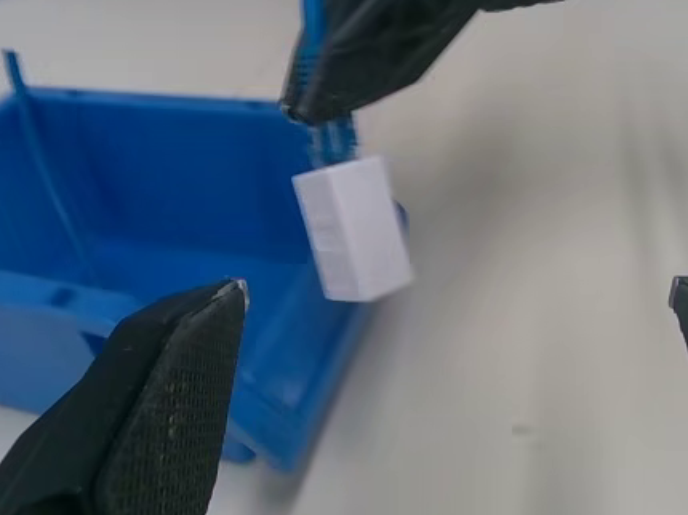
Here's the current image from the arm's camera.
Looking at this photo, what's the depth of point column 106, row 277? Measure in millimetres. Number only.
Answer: 288
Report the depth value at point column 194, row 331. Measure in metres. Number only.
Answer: 0.082
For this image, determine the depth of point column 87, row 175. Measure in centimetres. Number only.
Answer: 28.3
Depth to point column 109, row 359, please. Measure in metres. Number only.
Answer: 0.074
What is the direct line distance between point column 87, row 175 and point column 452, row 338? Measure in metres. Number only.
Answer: 0.171
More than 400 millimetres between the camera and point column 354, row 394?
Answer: No.
